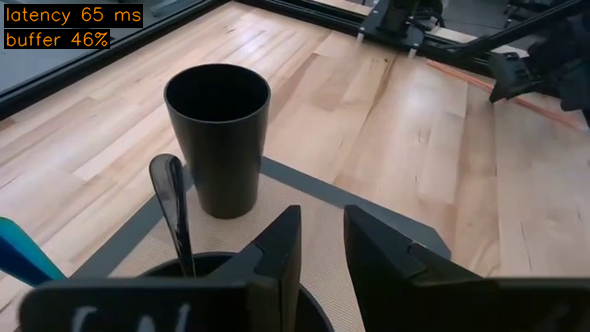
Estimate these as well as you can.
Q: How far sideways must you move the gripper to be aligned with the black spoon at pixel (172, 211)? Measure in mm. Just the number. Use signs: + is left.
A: 88
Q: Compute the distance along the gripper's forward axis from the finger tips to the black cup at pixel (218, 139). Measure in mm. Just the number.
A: 108
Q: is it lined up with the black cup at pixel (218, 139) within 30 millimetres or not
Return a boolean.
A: false
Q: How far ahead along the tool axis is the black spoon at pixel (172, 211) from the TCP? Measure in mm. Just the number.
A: 67
